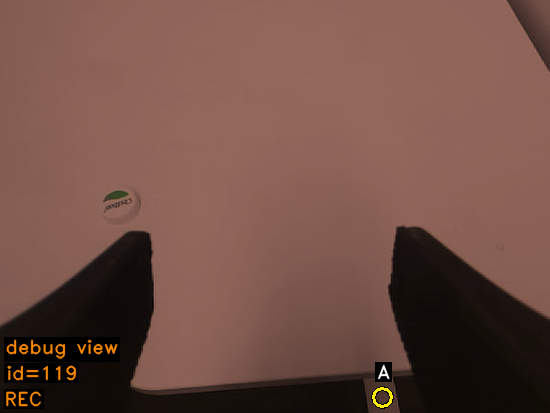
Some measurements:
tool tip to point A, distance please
26.7cm
